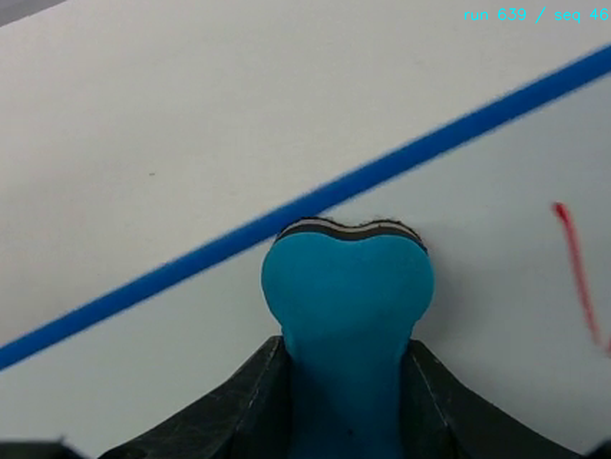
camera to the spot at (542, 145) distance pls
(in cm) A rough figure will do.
Roughly 28 cm.
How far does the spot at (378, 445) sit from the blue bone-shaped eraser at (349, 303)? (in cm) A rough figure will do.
Roughly 4 cm.
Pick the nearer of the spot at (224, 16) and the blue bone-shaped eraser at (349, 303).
The blue bone-shaped eraser at (349, 303).
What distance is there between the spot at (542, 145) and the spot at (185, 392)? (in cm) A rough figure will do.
Roughly 23 cm.
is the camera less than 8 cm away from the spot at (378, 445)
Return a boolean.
False
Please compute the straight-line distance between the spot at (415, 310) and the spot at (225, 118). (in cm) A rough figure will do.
Roughly 26 cm.
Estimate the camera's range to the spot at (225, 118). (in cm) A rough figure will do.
Roughly 36 cm.
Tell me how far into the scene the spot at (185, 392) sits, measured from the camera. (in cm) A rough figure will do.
Roughly 31 cm.
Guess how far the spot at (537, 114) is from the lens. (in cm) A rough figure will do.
Roughly 28 cm.
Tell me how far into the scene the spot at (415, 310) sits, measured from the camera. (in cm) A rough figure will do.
Roughly 13 cm.
